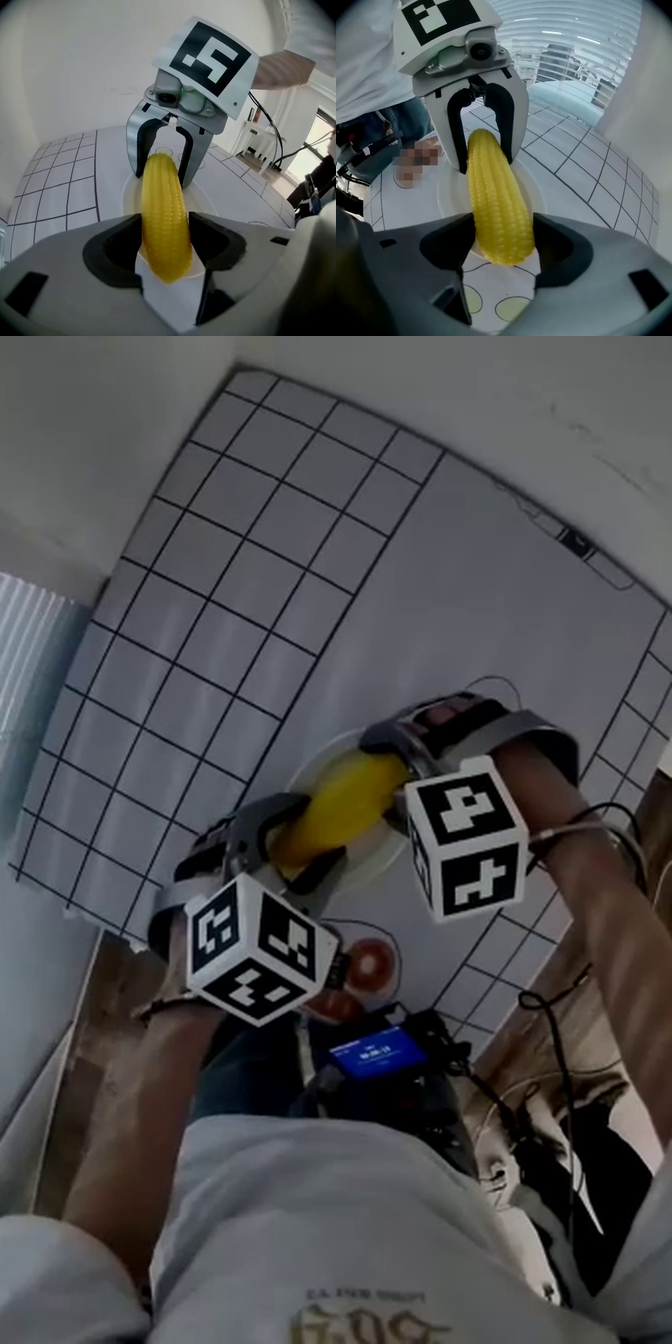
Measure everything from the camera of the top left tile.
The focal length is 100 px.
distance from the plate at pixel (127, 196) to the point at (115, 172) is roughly 70mm
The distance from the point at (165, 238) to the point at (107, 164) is 188mm.
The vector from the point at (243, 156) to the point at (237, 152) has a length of 453mm.
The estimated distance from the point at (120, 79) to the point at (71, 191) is 372mm.
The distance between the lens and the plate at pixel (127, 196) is 136mm.
